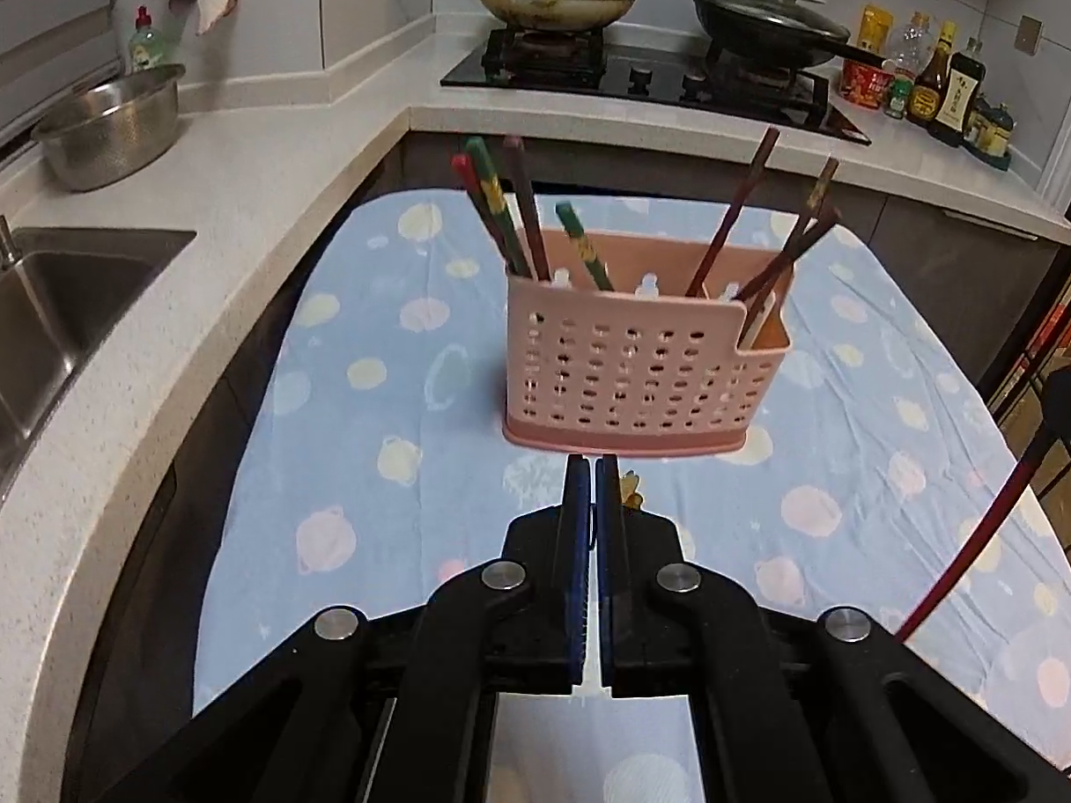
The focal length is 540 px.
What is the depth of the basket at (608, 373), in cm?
34.3
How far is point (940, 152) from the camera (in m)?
0.940
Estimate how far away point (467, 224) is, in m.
0.576
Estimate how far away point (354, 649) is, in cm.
6.1
